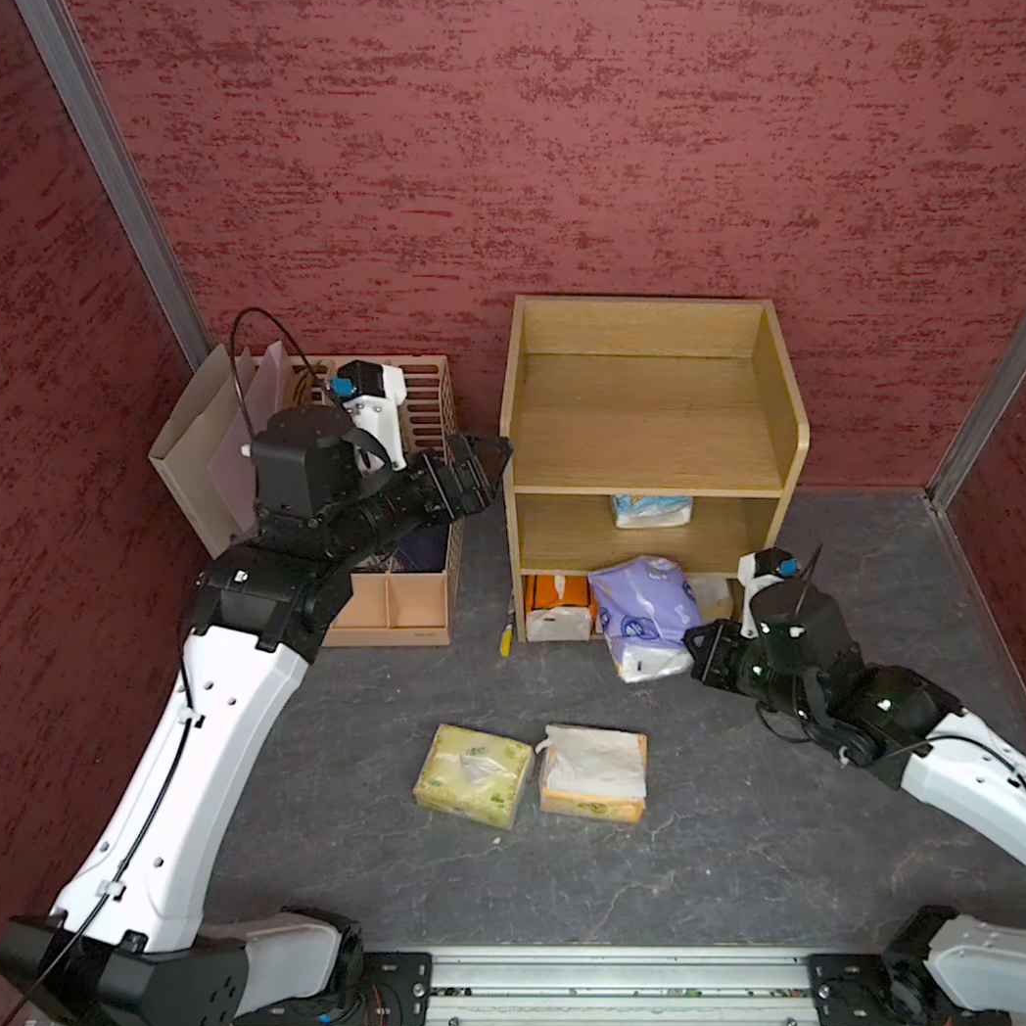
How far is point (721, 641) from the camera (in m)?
0.674
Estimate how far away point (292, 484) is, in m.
0.471
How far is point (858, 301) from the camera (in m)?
0.994
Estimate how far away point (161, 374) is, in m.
0.970
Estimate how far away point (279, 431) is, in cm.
48.2
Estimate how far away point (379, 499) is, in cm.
55.9
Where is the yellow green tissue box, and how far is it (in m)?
(459, 767), 0.856 m
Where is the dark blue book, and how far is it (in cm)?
(430, 556), 104.1 cm
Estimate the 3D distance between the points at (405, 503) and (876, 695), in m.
0.403
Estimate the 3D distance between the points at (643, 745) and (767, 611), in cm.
37.1
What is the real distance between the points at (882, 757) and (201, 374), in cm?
92.1
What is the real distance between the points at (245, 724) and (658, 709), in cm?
63.5
